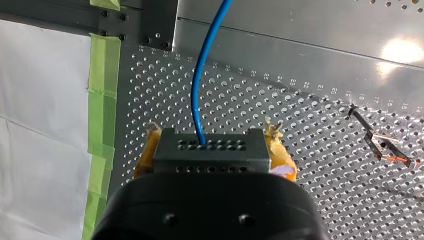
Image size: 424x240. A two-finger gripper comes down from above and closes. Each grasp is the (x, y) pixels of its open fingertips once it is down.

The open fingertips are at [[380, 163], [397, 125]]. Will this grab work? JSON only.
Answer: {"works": true}

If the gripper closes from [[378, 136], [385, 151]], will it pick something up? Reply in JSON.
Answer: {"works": false, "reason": "too_narrow"}

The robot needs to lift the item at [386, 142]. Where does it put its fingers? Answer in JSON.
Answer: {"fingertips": [[366, 156], [403, 136]]}

